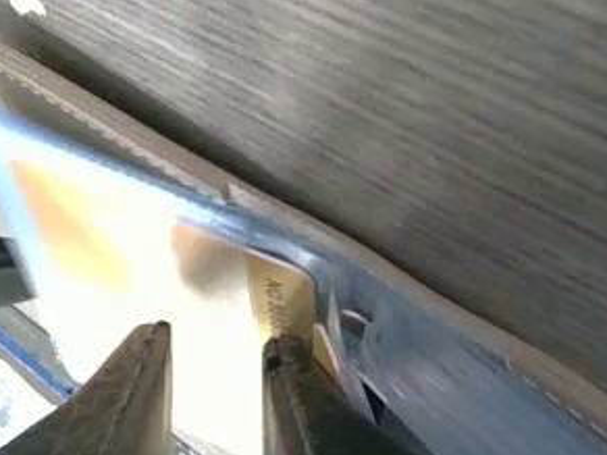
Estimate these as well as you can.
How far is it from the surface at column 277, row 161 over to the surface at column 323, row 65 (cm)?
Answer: Roughly 2.4 cm.
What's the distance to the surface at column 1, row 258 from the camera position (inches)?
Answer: Roughly 7.3 in.
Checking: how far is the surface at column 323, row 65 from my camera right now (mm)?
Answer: Roughly 98 mm.
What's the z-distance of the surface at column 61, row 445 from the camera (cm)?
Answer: Roughly 9.1 cm.
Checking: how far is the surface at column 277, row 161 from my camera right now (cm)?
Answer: Roughly 12.0 cm.
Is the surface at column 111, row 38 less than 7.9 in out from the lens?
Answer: Yes.
